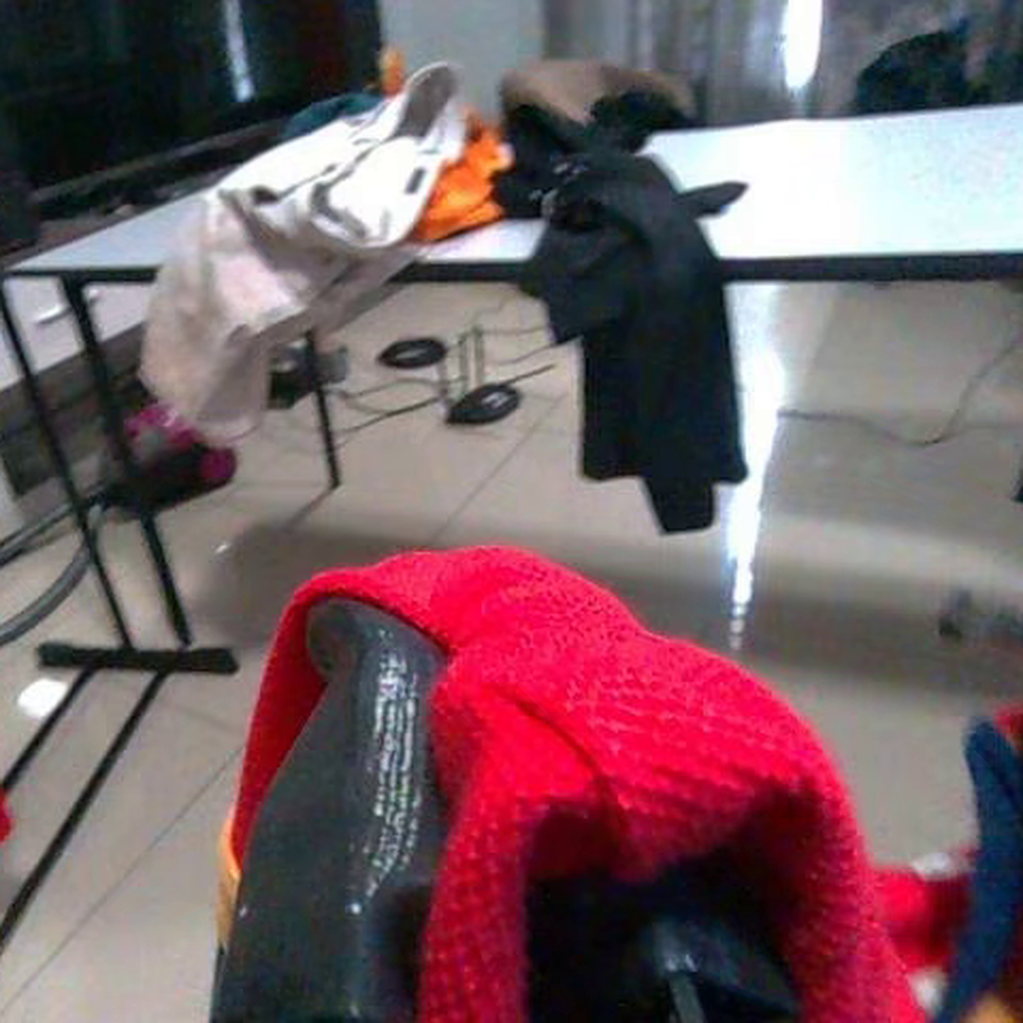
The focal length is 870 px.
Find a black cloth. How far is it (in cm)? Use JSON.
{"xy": [623, 271], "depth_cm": 79.5}
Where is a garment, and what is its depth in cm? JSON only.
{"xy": [301, 233], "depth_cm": 86.9}
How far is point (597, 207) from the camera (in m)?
0.838
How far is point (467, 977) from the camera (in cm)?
6.3
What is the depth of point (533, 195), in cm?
96.1
